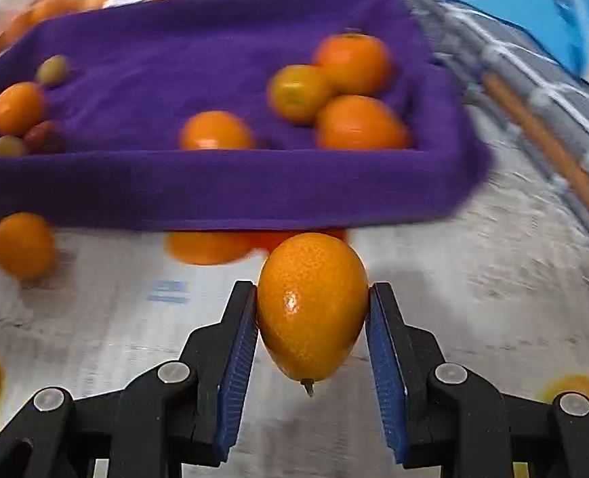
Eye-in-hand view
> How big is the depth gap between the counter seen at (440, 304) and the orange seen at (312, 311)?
~5.0 centimeters.
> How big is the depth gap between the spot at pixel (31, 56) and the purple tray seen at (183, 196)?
~11.8 centimeters.
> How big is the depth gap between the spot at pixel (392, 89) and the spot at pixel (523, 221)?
~3.8 centimeters.
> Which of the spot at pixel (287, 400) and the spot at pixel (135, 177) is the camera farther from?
The spot at pixel (135, 177).
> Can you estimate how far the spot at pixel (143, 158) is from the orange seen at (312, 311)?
~10.2 centimeters.
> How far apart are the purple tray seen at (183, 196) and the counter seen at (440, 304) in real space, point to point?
~11.5 centimeters.
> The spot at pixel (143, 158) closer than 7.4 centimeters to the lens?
No.
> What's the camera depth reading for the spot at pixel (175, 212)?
~17.8 centimeters.
